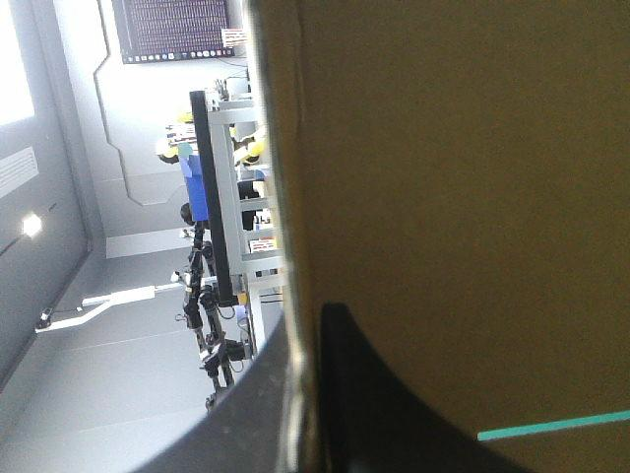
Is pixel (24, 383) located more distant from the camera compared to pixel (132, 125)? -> no
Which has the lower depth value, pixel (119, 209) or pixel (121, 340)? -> pixel (121, 340)
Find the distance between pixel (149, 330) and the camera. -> about 4.39 metres
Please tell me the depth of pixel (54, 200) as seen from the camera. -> about 4.55 metres
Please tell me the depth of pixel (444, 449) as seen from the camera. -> about 0.06 metres
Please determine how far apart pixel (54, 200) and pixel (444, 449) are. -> about 5.09 metres
